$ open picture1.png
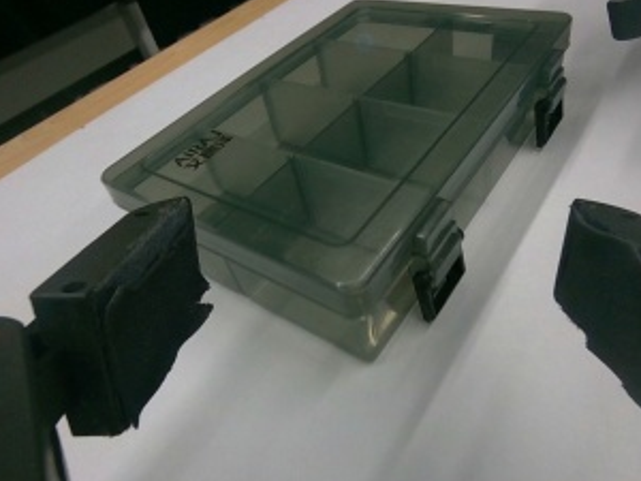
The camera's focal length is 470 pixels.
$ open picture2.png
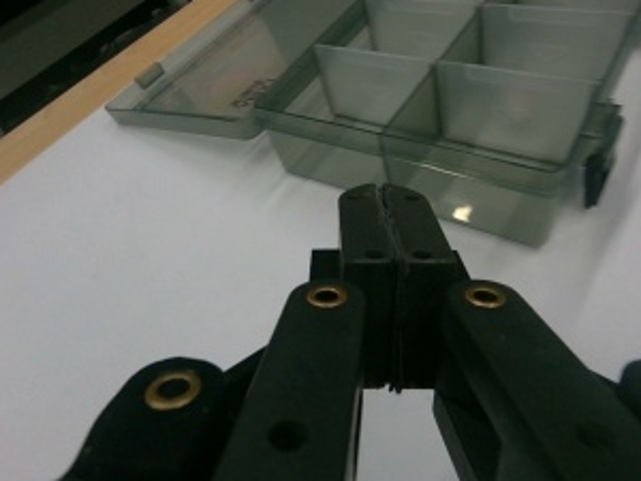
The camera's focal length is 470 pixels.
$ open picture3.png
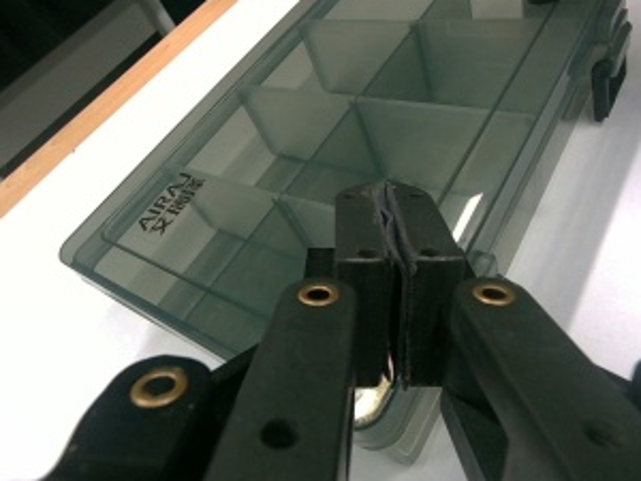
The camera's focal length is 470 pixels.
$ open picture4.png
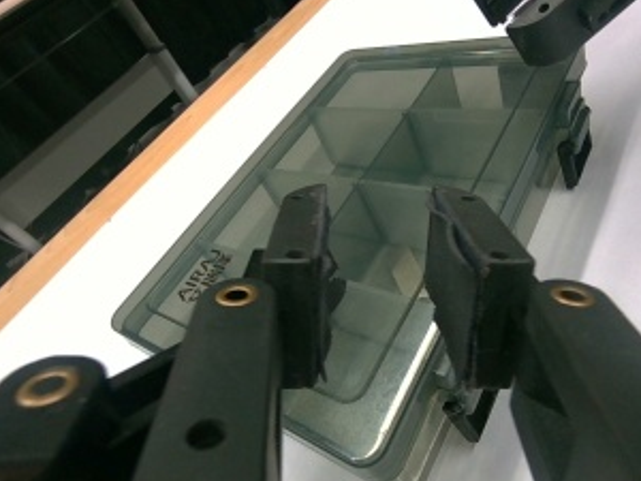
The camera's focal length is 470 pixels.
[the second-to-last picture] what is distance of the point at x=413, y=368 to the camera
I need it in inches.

3.4 inches

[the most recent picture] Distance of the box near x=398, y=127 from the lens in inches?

8.4 inches

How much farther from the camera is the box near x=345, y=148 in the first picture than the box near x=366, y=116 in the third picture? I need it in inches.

1.8 inches

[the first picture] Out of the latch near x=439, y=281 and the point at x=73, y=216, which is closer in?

the latch near x=439, y=281

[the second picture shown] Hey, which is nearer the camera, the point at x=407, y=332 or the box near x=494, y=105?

the point at x=407, y=332

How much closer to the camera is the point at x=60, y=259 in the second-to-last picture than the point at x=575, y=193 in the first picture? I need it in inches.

1.6 inches

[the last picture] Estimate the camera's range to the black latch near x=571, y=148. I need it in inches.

7.2 inches

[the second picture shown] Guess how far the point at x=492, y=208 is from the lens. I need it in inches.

6.6 inches

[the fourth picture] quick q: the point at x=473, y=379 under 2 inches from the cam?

no

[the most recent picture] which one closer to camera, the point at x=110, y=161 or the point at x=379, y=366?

the point at x=379, y=366

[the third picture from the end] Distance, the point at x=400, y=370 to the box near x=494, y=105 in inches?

5.5 inches

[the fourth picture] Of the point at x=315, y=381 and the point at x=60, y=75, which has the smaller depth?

the point at x=315, y=381

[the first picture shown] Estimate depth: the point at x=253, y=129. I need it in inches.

9.6 inches

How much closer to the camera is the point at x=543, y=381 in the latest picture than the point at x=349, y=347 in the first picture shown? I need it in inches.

3.9 inches

